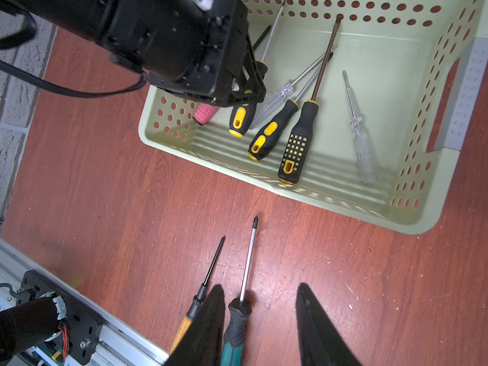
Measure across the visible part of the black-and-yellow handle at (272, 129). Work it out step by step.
Real size ≈ 8.4 cm
Edges: (252, 158), (293, 101)
Apparent size = √((293 - 252)² + (158 - 101)²) = 70 px
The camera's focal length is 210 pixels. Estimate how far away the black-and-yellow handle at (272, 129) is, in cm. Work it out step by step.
Depth = focal length × real size / apparent size = 210 × 8.4 / 70 = 25.2 cm
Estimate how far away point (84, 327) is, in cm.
32.4
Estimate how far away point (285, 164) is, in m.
0.240
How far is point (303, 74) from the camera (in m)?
0.263
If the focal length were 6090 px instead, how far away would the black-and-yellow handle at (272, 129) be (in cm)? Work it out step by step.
Depth = focal length × real size / apparent size = 6090 × 8.4 / 70 = 730.8 cm
